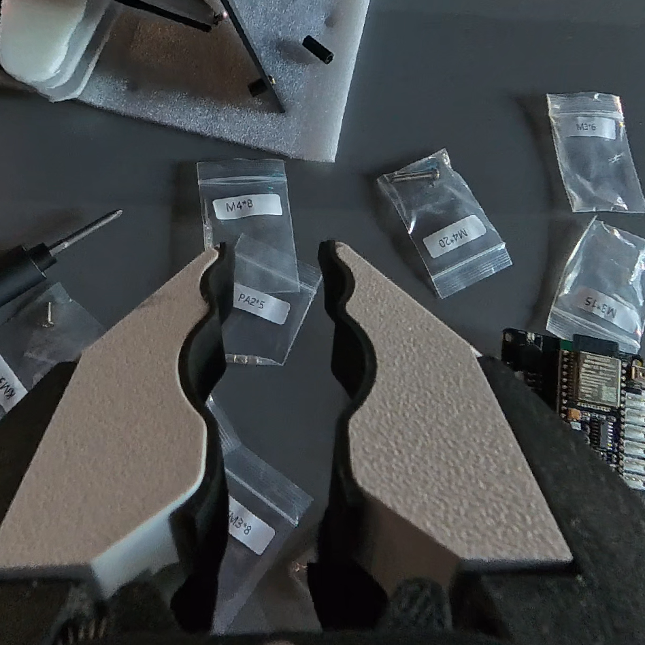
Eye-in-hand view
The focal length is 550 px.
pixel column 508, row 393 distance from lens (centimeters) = 9.0
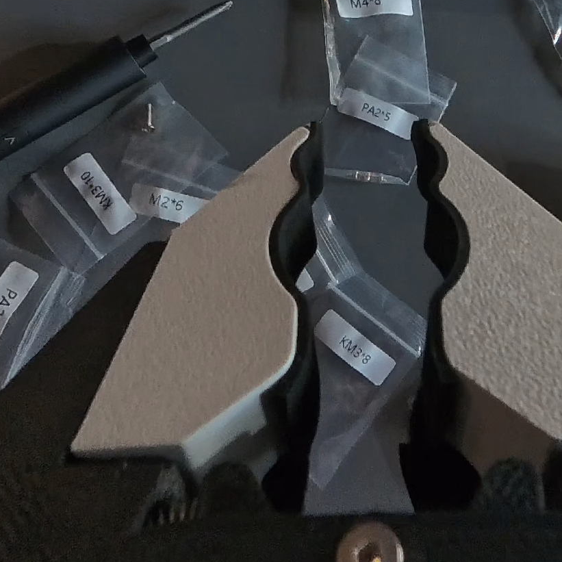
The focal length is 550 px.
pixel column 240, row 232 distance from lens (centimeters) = 9.9
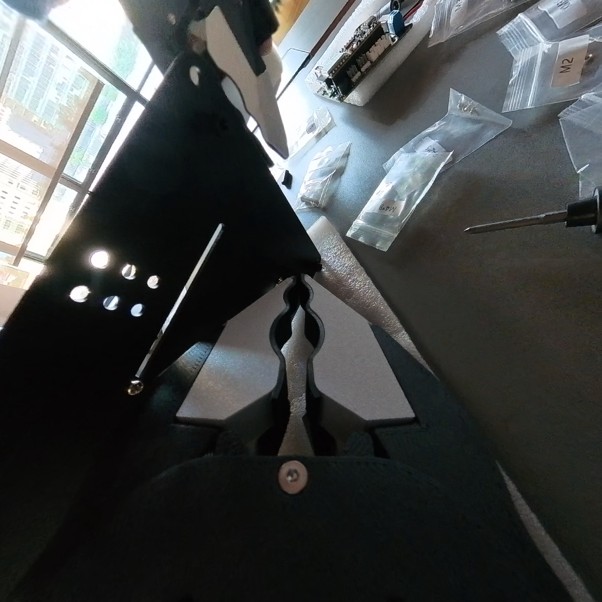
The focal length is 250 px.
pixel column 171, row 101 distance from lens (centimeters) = 6.8
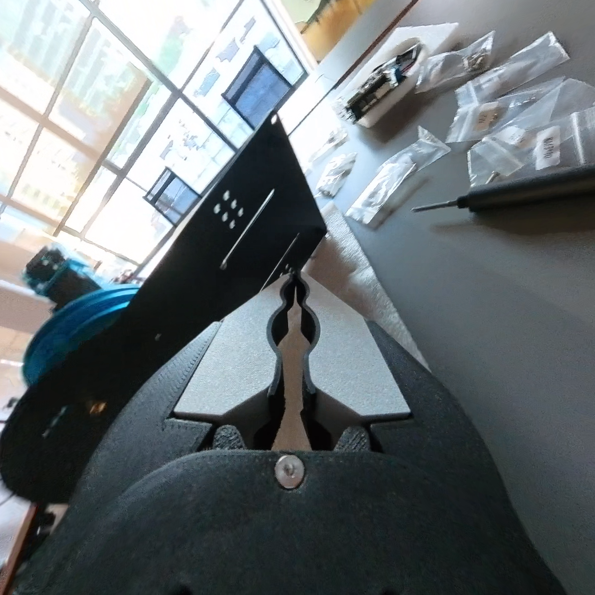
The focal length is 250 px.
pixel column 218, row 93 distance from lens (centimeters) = 279.7
